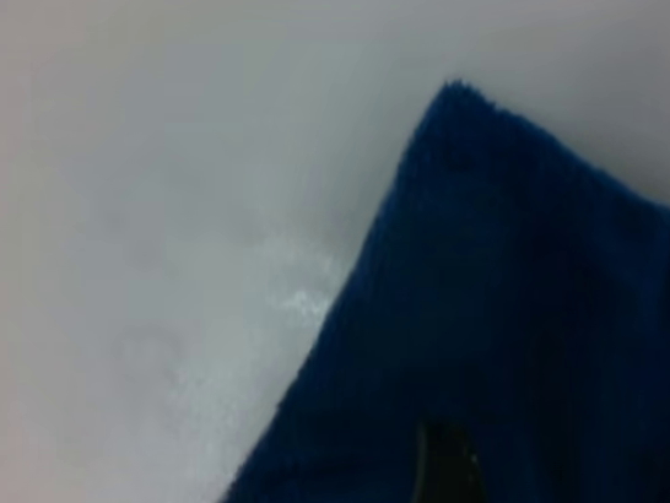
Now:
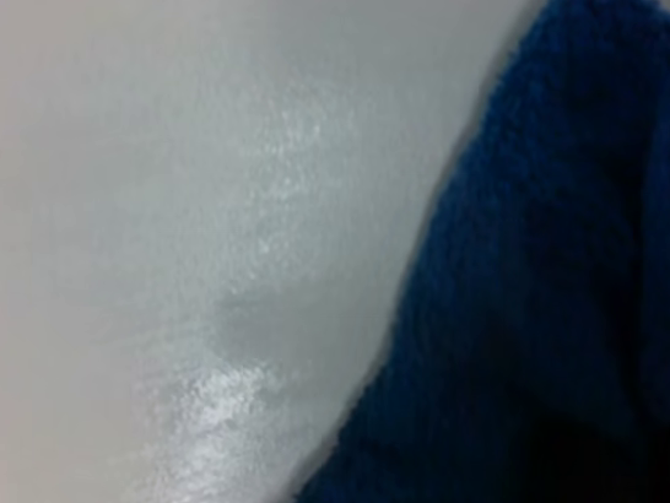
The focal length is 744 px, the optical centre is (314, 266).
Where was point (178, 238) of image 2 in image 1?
[280, 235]
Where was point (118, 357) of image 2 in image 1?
[220, 320]
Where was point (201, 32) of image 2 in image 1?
[320, 94]
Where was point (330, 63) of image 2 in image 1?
[405, 125]
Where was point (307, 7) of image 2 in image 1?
[393, 87]
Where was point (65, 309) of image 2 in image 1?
[189, 278]
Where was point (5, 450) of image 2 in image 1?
[120, 385]
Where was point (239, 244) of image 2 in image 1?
[323, 245]
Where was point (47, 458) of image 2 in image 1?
[151, 395]
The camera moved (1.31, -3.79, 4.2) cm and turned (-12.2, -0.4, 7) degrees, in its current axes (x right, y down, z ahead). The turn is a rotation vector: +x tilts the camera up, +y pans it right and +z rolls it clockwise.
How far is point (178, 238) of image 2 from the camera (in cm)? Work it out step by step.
In image 1: (280, 235)
Lens distortion: small
Corrected for the turn = (280, 235) rotated by (12.2, 0.4, -7) degrees = (271, 77)
Shift in y = 77 - 238 = -161 px
Pixels from centre = 77 - 266 = -189 px
Depth = (focal length · move down - pixels from centre · move ahead) / shift = (744 · (-3.79) - (-189) · 4.2) / (-161) = (-2819.76 - (-793.8)) / (-161) = -2025.96 / (-161) = 12.6 cm
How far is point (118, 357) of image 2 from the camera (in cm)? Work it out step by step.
In image 1: (220, 320)
Lens distortion: small
Corrected for the turn = (220, 320) rotated by (12.2, 0.4, -7) degrees = (222, 172)
Shift in y = 172 - 357 = -185 px
Pixels from centre = 172 - 266 = -94 px
Depth = (focal length · move down - pixels from centre · move ahead) / shift = (744 · (-3.79) - (-94) · 4.2) / (-185) = (-2819.76 - (-394.8)) / (-185) = -2424.96 / (-185) = 13.1 cm
